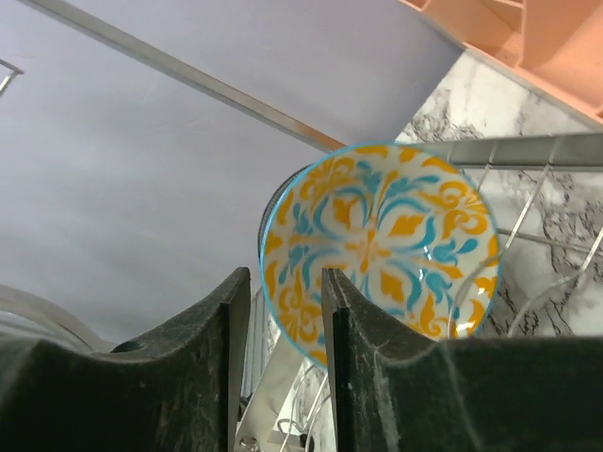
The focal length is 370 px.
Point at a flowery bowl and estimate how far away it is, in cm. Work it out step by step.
Pixel: (386, 214)
Edge pixels: (262, 273), (493, 219)
Size in pixels = √((493 - 262)² + (273 - 219)²) = 237 px
Actual size ≈ 12.2 cm
Depth = focal length × actual size / size in pixels = 370 × 12.2 / 237 = 19.0 cm
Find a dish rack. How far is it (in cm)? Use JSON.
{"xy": [566, 153], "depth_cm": 15.7}
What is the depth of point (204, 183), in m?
0.50
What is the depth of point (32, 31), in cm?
38.0
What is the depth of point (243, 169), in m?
0.49
